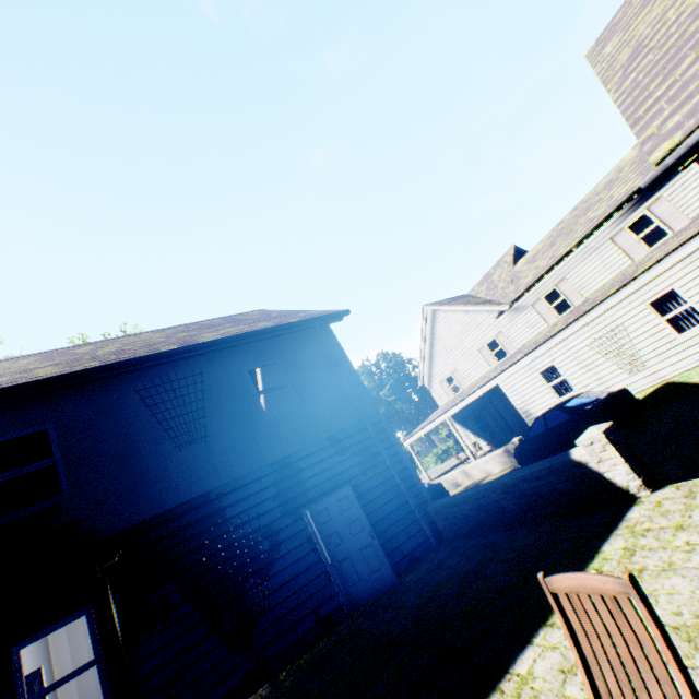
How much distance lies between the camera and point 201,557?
6.77 meters

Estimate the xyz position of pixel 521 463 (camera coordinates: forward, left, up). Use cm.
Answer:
(1374, -676, -449)

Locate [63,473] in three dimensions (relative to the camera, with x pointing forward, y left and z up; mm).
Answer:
(6723, 5494, -2384)

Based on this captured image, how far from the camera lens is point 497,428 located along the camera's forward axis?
24844 millimetres

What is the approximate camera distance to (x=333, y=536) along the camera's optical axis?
771 cm

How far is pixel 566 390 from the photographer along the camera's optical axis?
15.6 metres

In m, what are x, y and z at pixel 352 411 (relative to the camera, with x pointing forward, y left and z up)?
(9.77, -0.08, -1.72)

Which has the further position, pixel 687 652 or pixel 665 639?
pixel 687 652

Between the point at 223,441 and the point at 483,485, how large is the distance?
5827 mm

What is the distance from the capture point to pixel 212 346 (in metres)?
8.93

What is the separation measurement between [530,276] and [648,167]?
692 cm

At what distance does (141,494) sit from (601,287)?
20.4m

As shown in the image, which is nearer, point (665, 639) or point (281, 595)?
point (665, 639)

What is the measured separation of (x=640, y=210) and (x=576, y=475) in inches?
634

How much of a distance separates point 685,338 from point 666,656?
14.6 meters

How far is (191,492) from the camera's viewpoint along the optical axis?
24.0ft

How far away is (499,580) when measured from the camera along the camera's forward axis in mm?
4902

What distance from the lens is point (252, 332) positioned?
31.1 feet

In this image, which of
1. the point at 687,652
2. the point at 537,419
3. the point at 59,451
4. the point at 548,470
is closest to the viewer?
the point at 687,652

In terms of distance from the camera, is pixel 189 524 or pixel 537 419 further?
pixel 537 419

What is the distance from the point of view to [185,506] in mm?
7148

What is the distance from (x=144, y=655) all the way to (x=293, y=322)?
7507mm

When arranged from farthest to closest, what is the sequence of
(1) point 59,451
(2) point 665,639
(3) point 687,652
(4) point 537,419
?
(4) point 537,419, (1) point 59,451, (3) point 687,652, (2) point 665,639
